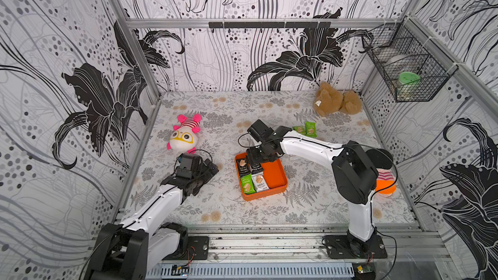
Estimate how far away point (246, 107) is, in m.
1.17
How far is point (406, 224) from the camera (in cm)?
80.9
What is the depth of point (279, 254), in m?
0.74
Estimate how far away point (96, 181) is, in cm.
80.0
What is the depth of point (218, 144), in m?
1.03
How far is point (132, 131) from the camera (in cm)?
103.4
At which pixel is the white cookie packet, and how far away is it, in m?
(261, 184), 0.870 m
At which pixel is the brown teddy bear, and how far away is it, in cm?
(329, 101), 106.9 cm
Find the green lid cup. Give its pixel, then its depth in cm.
(407, 83), 73.0 cm
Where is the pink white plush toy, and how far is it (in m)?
(184, 137), 0.961 m
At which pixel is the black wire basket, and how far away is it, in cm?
(413, 70), 83.1 cm
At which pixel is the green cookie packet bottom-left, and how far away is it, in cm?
(248, 184), 86.8 cm
